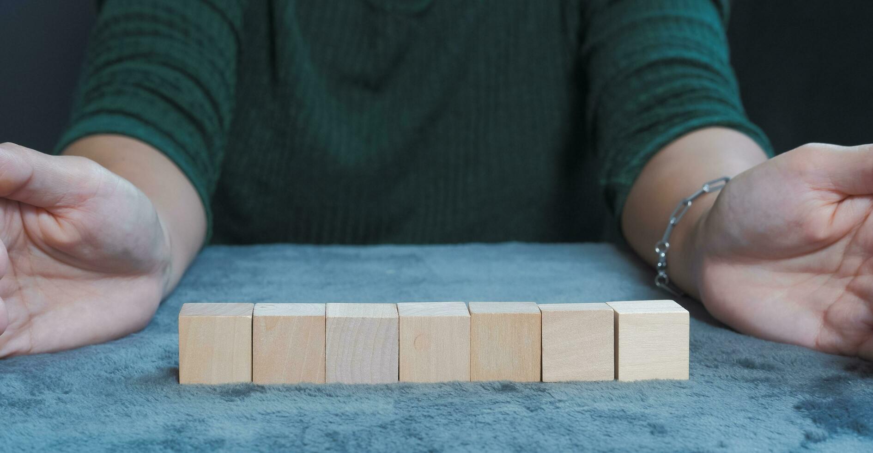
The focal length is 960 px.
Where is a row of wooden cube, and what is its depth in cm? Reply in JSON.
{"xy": [430, 342], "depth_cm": 36.3}
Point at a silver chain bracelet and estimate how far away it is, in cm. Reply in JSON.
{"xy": [672, 223], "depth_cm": 49.3}
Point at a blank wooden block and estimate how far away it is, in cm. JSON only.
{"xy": [434, 341], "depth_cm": 36.3}
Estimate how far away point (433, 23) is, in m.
0.69
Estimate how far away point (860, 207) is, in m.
0.40
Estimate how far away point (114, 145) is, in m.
0.51
